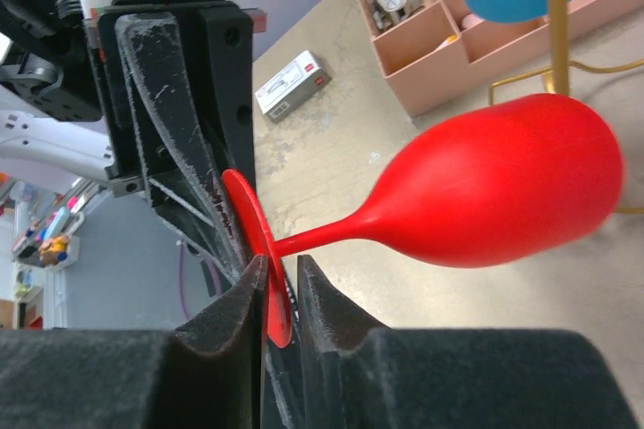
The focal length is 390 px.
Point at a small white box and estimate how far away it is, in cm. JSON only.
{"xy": [302, 78], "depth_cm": 58.4}
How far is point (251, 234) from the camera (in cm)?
16.5
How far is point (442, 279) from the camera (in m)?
0.413
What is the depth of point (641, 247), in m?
0.328
